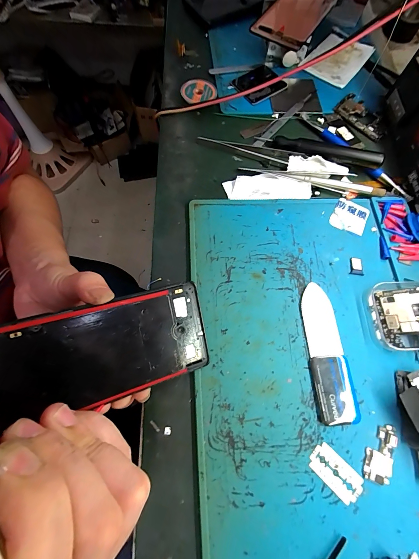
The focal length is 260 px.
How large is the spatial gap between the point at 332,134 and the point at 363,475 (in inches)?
14.25

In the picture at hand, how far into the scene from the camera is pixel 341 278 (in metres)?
0.260

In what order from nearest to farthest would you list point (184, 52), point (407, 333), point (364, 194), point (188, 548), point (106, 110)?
1. point (188, 548)
2. point (407, 333)
3. point (364, 194)
4. point (184, 52)
5. point (106, 110)

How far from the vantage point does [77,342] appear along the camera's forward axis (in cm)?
17.8

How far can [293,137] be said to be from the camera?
0.312 meters

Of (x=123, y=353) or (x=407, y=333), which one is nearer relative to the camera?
(x=123, y=353)

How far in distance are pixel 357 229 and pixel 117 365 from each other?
0.905 feet

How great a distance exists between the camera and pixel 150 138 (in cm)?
116.4

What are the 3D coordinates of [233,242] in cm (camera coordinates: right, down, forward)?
(2.5, -3.9, 26.8)

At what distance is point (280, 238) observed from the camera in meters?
0.273

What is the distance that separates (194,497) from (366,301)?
0.739ft

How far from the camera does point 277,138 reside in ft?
1.018

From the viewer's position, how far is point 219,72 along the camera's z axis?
351mm

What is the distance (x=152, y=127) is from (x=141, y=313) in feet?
3.831

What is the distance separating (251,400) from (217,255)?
136 millimetres

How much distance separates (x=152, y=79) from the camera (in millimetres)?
1107

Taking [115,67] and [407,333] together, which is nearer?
[407,333]

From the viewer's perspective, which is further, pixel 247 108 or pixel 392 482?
pixel 247 108

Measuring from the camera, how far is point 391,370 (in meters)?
0.231

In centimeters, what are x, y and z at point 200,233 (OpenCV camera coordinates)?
(-0.9, -4.8, 26.8)

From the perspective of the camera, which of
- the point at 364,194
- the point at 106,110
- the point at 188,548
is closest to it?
the point at 188,548

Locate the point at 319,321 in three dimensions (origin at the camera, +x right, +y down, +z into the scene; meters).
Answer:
(0.103, 0.039, 0.241)

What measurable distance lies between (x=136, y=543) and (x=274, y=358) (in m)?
0.166
